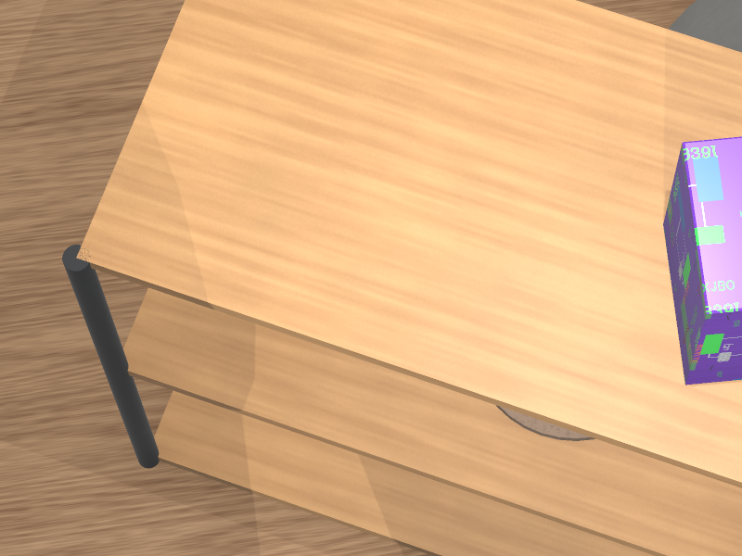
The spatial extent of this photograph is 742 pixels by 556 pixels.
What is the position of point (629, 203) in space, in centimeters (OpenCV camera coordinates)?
(9.8, -2.8, 101.6)

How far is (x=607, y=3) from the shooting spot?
1350mm

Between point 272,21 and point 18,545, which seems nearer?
point 272,21

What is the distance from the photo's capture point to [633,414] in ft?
3.242

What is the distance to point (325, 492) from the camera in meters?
1.261

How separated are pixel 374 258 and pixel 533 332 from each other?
66 millimetres

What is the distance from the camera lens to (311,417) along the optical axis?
1132mm

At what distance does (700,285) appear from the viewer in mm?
922

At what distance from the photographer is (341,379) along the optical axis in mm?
1137

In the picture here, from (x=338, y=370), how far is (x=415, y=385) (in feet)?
0.110

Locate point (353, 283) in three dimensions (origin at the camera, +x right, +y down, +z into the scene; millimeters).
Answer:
(-6, 2, 1008)

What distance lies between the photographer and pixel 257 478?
1.263 m

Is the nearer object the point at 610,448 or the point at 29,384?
the point at 610,448

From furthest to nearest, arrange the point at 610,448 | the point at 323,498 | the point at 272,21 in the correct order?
the point at 323,498 → the point at 610,448 → the point at 272,21

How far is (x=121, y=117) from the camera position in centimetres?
133.4

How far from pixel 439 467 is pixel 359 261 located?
0.476 feet

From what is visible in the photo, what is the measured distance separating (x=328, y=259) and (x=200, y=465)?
0.280 m

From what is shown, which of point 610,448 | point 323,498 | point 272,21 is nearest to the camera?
point 272,21

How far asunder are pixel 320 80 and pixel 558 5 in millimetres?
98

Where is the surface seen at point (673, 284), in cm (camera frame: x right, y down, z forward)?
(11.2, 0.3, 99.7)

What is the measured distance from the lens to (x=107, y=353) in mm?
1107

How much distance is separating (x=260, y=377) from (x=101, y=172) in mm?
226

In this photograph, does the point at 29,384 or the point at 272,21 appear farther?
the point at 29,384
